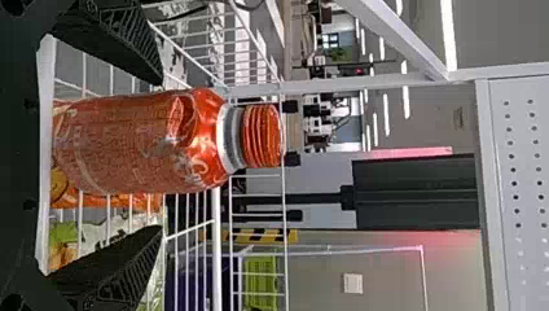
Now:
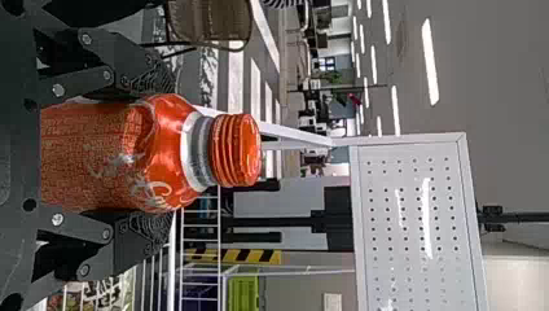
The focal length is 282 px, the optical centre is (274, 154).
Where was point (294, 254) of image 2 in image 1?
[313, 234]
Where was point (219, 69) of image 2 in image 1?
[225, 38]
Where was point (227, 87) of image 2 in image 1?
[233, 59]
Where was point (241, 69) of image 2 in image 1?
[247, 41]
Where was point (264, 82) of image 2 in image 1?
[270, 56]
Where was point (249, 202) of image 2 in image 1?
[264, 179]
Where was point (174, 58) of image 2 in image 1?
[179, 23]
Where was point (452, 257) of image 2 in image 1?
out of view
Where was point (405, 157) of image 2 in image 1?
out of view
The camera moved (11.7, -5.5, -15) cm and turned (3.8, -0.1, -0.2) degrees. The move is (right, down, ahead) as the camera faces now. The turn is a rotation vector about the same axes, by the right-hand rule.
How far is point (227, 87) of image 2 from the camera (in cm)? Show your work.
In image 1: (233, 59)
Lens distortion: small
Corrected for the turn = (233, 59) rotated by (-3.8, 0.1, 0.2) degrees = (235, 79)
Shift in x = 235 - 227 = 8 px, too small to triangulate
Depth by eye ≈ 336.7 cm
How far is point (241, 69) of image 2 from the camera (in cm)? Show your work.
In image 1: (247, 41)
Lens distortion: small
Corrected for the turn = (247, 41) rotated by (-3.8, 0.1, 0.2) degrees = (248, 62)
Shift in x = 248 - 241 = 7 px, too small to triangulate
Depth by eye ≈ 396.7 cm
